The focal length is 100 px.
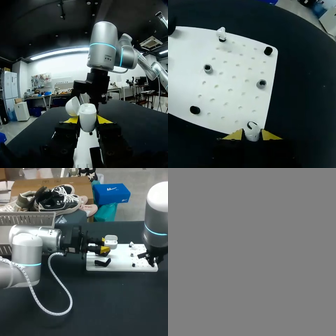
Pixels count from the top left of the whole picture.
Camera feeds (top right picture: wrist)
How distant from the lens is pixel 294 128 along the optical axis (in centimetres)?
15.5

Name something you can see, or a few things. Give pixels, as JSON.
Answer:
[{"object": "white earbud", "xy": [251, 131]}]

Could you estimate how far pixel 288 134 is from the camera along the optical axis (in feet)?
0.493

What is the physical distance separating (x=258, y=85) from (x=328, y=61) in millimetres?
234

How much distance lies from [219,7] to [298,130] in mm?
325

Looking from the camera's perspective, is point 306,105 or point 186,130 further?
point 306,105

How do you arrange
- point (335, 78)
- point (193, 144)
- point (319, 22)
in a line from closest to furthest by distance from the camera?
point (193, 144)
point (335, 78)
point (319, 22)

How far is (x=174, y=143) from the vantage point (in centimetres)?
10.6

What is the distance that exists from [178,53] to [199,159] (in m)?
0.176

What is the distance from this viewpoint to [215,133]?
0.128 meters

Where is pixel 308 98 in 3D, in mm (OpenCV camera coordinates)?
(109, 27, 177)

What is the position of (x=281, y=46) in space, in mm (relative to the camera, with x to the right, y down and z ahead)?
(60, -76, 195)

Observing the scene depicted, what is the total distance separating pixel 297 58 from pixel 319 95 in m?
0.092

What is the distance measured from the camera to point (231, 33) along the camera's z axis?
17.8 cm

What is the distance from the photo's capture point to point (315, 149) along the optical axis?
153mm

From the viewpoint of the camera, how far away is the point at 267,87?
15.5cm

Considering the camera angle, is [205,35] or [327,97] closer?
[205,35]

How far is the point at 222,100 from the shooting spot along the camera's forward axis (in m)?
0.136
